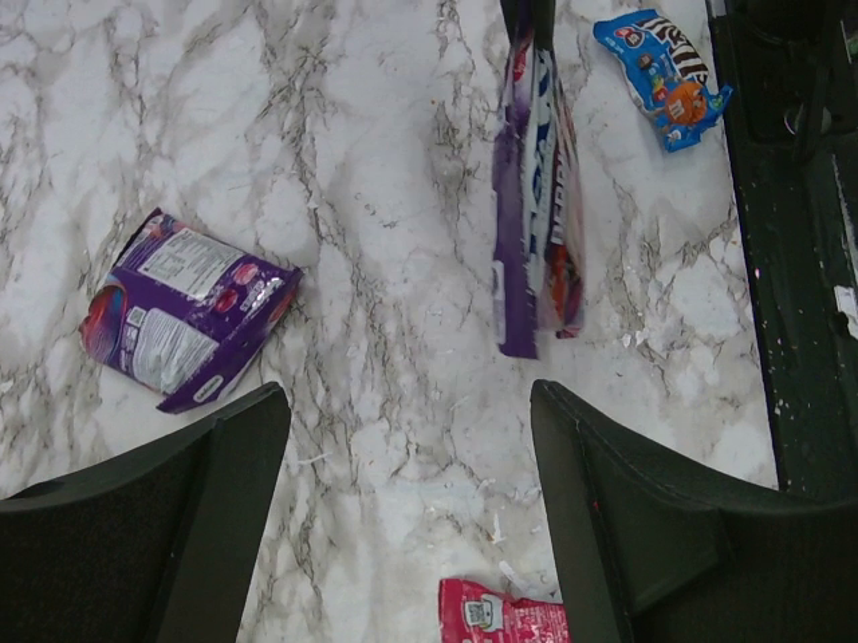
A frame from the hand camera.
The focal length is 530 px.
**check: width of the small purple packet @ (181, 308) < 5.9cm?**
No

**how far away is the table @ (362, 201) from the red packet @ (502, 615)**
Straight line: 30.1cm.

**closest to cam between the table @ (362, 201) and the red packet @ (502, 615)?**
It's the red packet.

